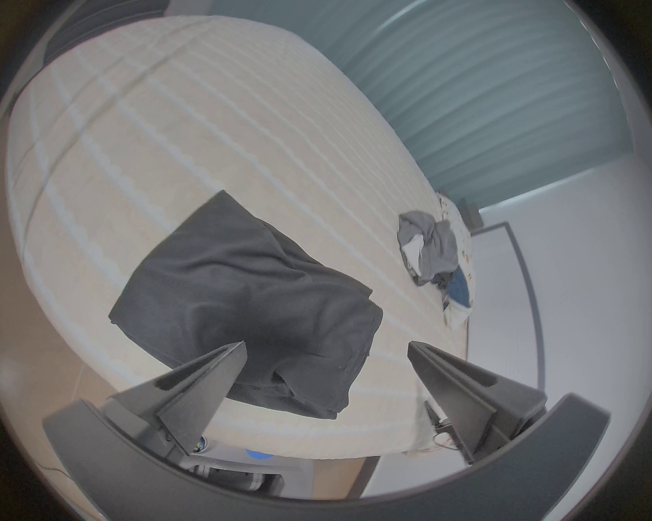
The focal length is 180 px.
**Question:** Which one is closer up, the spot at <449, 192> or the spot at <356, 105>?
**Answer:** the spot at <356, 105>

**Question:** Which one is deeper in the image, the spot at <246, 407> or the spot at <287, 173>?
**Answer:** the spot at <287, 173>

**Question:** How far does the camera sit from the spot at <221, 199> in centimeters?
**Answer:** 18.4 cm

**Question:** How far away from the viewer does the spot at <266, 368> sit in centimeters?
**Answer:** 16.5 cm

**Question:** Camera-to-spot at <183, 133> range in centimeters?
**Answer:** 17.0 cm

